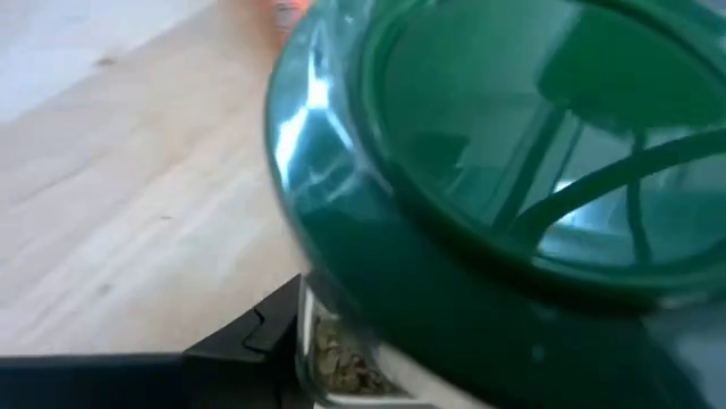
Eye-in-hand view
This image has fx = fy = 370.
Comparing the spot at pixel 209,337 and the spot at pixel 202,116, the more distant object is the spot at pixel 202,116.
The spot at pixel 87,195 is at a depth of 136 mm.
Measured in 3D, the distance from the spot at pixel 129,324 to the spot at pixel 202,116 is 91 mm.
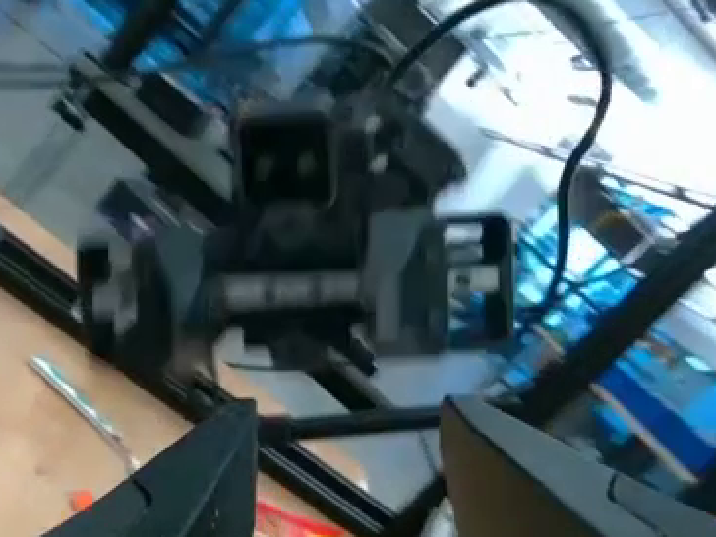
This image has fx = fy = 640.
Comparing the spot at pixel 30,486 and the spot at pixel 124,372, the more distant object is the spot at pixel 124,372.
The spot at pixel 268,477 is at a depth of 671 mm.
Measured in 3D, the distance from the spot at pixel 30,486 to the spot at pixel 117,211 is 3093 mm.
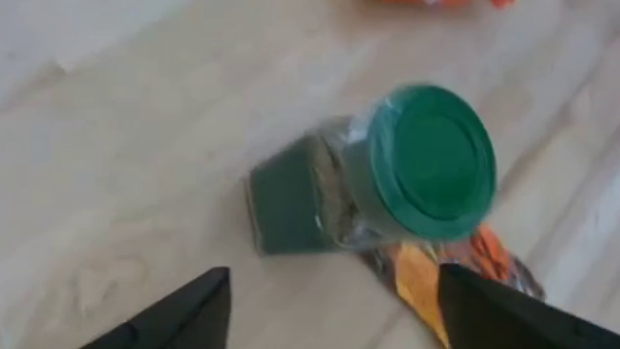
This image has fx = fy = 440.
Comparing the spot at pixel 326,85 and the spot at pixel 477,26, the more distant object is the spot at pixel 477,26.
The spot at pixel 267,97 is at a depth of 222 mm.
Measured in 3D, the distance from the spot at pixel 439,136 to the spot at pixel 550,210 is 218 mm.
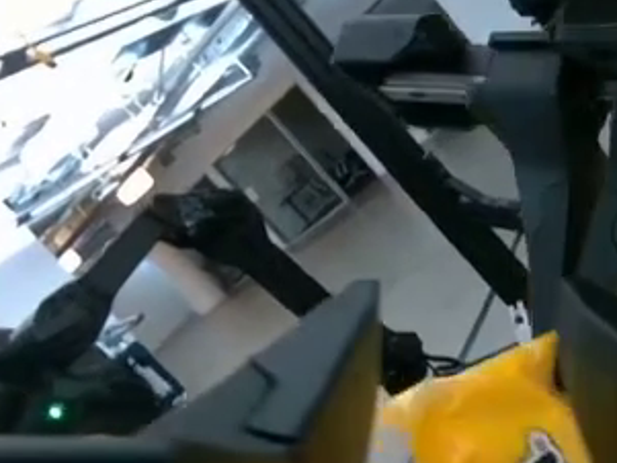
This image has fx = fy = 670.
Comparing the spot at pixel 339,156 and the spot at pixel 589,435, the more distant object is the spot at pixel 339,156.
The spot at pixel 435,320 is at a depth of 3509 mm.
Measured in 3D, the distance from the spot at pixel 263,119 to the spot at pixel 238,82 is 343 mm.
